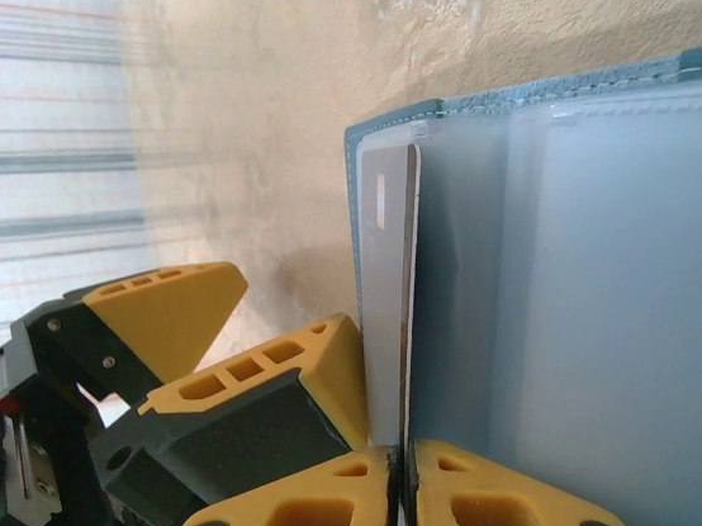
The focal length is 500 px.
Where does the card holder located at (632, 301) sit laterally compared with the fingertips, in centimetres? 3.6 cm to the right
